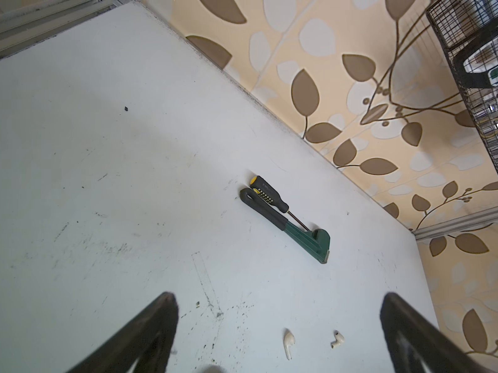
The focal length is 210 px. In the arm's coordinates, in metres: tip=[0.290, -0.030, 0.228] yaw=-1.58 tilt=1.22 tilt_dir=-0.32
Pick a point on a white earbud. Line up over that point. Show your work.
White earbud: at (339, 337)
Going straight down, the gripper lands at: (152, 330)
Error right in the image ~ 0.312 m
Error up in the image ~ 0.001 m
Image right, in the arm's axes = (cos(yaw), sin(yaw)) = (cos(-1.58), sin(-1.58)) = (-0.009, -1.000)
Image up, in the arm's axes = (-sin(yaw), cos(yaw)) = (1.000, -0.009)
Move = error right * image right + error up * image up = 0.312 * (-0.009, -1.000) + 0.001 * (1.000, -0.009) = (-0.002, -0.312) m
Target = tip + move = (0.290, -0.030) + (-0.002, -0.312) = (0.288, -0.342) m
Length of the move = sqrt((-0.002)**2 + (-0.312)**2) = 0.312 m
Lined up to begin with (within 0.02 m)? 0.312 >= 0.02, so no
